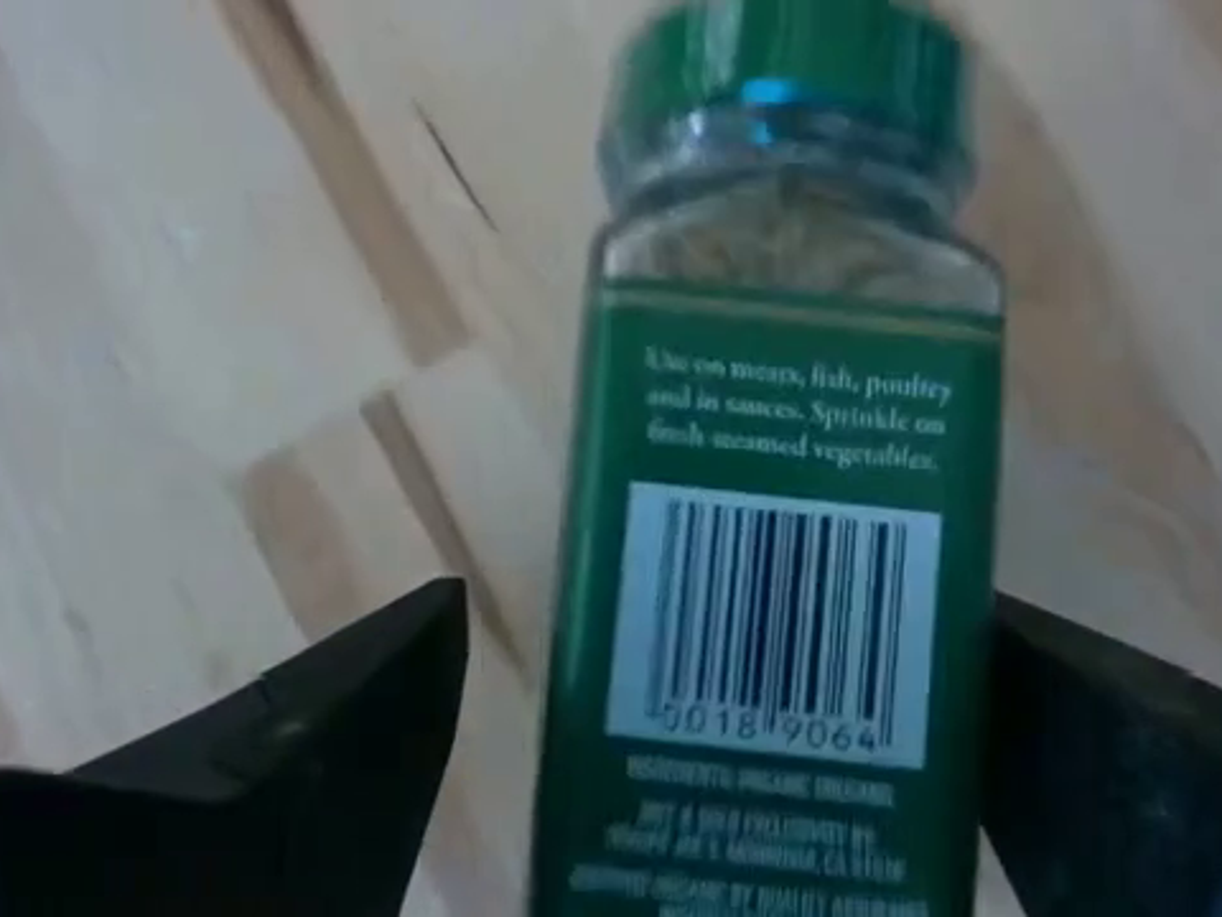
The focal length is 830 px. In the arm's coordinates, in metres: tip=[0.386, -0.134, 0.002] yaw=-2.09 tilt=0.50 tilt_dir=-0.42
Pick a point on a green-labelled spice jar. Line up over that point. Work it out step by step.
Green-labelled spice jar: at (770, 638)
Where the gripper would land: (684, 610)
Offset right in the picture ~ 0.007 m
Offset up in the picture ~ -0.002 m
Picture right, in the arm's axes = (cos(yaw), sin(yaw)) = (cos(-2.09), sin(-2.09)) = (-0.496, -0.868)
Picture up, in the arm's axes = (-sin(yaw), cos(yaw)) = (0.868, -0.496)
Move = offset right * picture right + offset up * picture up = 0.007 * (-0.496, -0.868) + (-0.002) * (0.868, -0.496) = (-0.005, -0.005) m
New position = tip + move = (0.386, -0.134) + (-0.005, -0.005) = (0.381, -0.139) m
Length of the move = sqrt((-0.005)**2 + (-0.005)**2) = 0.007 m
Lined up to begin with (within 0.02 m)? 0.007 < 0.02, so yes
